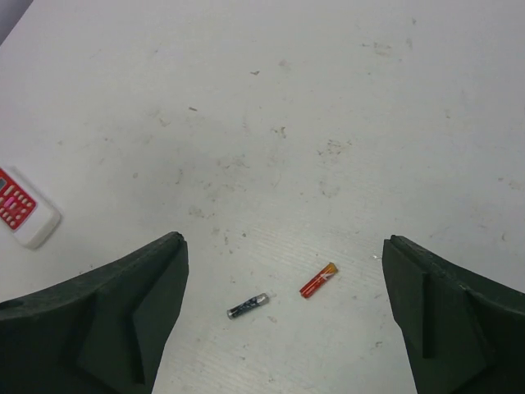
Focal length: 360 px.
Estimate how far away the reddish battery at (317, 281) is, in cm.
34.4
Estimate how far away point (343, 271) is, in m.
0.352
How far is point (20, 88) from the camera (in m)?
0.534
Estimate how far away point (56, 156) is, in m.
0.475
